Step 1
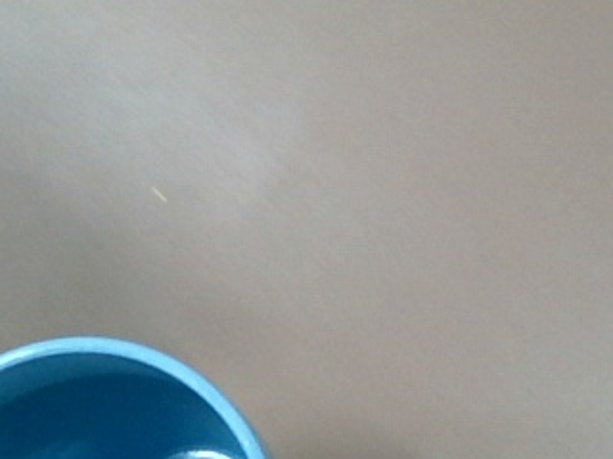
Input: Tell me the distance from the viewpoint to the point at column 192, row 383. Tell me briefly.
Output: Maybe 145 mm.
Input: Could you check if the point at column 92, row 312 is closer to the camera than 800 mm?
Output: Yes
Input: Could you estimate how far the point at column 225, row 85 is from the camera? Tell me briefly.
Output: It's roughly 317 mm from the lens.
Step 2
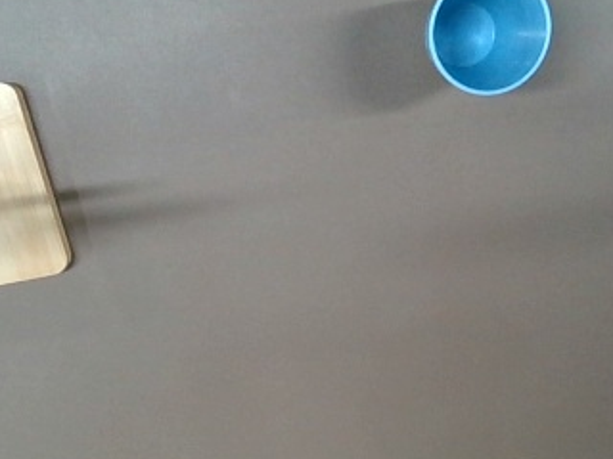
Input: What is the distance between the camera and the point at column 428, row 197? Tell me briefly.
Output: It's 610 mm away.
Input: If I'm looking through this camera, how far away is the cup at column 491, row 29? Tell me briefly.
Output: About 577 mm.
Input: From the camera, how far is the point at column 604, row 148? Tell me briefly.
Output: Looks like 595 mm.
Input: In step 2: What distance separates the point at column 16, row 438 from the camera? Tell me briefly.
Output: 676 mm from the camera.
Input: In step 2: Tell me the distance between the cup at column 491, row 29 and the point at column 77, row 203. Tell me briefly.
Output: Somewhere around 362 mm.
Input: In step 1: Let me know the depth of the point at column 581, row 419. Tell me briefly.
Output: The point at column 581, row 419 sits about 286 mm away.
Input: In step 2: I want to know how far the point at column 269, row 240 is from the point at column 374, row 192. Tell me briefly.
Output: My estimate is 96 mm.
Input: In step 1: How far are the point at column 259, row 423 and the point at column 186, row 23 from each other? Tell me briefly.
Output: 171 mm or so.
